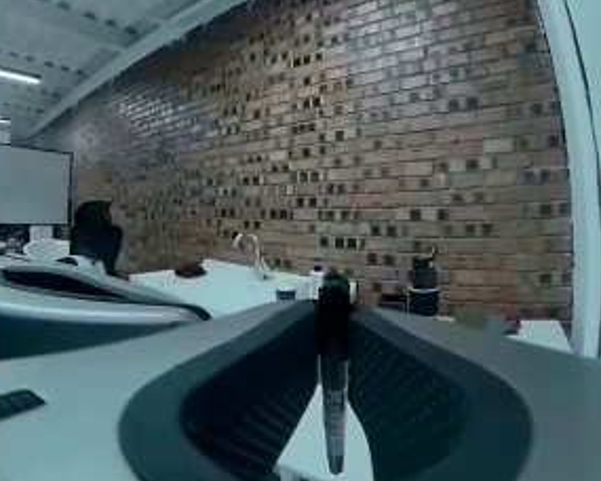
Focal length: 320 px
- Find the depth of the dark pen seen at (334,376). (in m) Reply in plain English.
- 0.127 meters or so.
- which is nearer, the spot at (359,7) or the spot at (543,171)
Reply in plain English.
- The spot at (543,171), it seems.
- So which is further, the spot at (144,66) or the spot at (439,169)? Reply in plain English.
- The spot at (144,66) lies farther out.
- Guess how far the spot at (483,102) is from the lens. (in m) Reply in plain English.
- It's roughly 0.986 meters from the lens.
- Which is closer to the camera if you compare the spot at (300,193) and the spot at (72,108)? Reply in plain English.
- Looks like the spot at (300,193).
